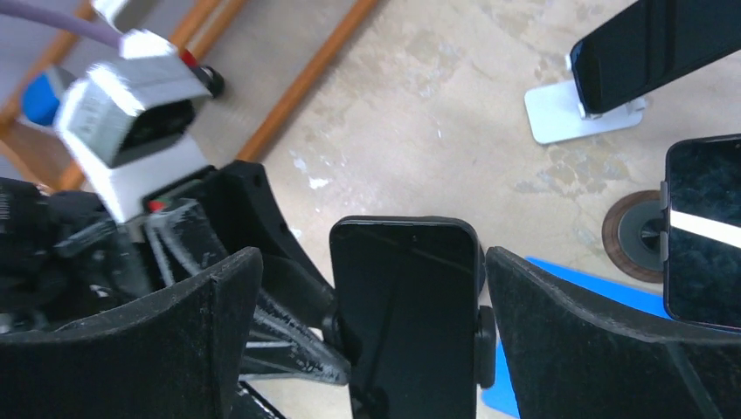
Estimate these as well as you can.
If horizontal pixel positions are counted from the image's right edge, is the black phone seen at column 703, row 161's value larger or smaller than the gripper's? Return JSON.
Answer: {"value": "smaller"}
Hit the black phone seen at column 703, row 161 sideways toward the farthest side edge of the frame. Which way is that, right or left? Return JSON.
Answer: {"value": "left"}
